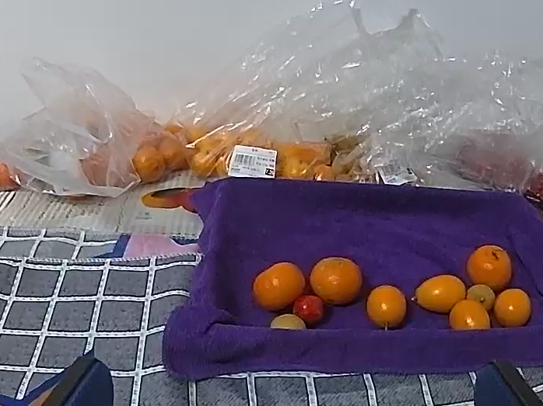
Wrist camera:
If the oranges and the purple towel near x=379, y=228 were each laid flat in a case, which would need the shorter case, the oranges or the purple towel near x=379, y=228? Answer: The oranges.
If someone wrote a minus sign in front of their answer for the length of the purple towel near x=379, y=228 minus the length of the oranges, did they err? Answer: Yes.
